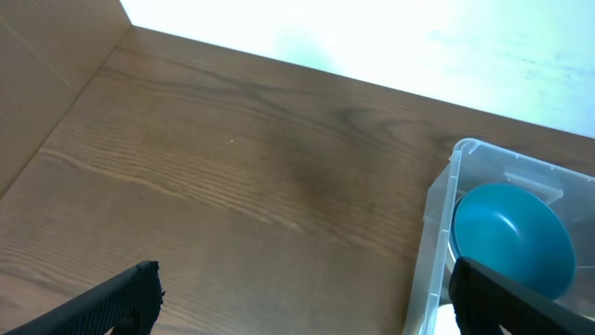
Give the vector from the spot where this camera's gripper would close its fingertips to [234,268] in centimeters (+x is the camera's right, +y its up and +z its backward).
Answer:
(-10.2, -12.6, -38.4)

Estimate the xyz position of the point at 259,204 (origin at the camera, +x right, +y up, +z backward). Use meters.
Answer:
(-0.068, -0.063, -0.527)

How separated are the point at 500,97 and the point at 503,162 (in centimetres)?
21.6

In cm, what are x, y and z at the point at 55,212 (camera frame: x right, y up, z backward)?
(-41.0, -7.5, -50.2)

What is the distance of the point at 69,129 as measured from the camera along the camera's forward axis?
1.869 ft

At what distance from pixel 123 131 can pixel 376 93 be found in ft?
1.686

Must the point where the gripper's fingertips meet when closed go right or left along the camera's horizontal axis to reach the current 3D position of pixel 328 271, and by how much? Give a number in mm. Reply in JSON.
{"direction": "right", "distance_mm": 48}

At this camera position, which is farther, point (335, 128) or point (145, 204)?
point (335, 128)

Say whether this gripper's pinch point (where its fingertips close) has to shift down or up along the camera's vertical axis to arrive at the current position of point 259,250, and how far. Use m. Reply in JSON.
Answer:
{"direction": "down", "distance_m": 0.102}

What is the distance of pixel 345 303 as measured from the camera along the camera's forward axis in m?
0.466

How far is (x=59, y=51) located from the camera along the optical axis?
0.542 m

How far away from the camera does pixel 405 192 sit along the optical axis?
55.2cm

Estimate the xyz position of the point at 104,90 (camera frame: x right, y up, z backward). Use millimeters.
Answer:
(-398, 158, -612)

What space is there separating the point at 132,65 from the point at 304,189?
459 millimetres

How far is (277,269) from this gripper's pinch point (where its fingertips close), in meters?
0.409

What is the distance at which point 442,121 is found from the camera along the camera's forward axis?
62.4 centimetres

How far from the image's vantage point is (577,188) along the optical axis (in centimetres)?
43.9

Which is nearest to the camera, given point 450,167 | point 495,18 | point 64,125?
point 450,167

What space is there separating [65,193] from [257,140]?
0.345 m

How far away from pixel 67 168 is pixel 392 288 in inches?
23.60

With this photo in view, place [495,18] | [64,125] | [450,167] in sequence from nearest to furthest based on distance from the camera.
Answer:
[450,167] < [495,18] < [64,125]

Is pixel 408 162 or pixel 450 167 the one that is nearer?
pixel 450 167

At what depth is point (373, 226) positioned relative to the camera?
52.1 cm

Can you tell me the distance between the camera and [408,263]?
1.629 ft

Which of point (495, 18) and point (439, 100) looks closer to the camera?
point (495, 18)

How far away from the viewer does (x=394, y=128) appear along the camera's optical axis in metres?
0.610

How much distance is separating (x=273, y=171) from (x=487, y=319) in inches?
19.48
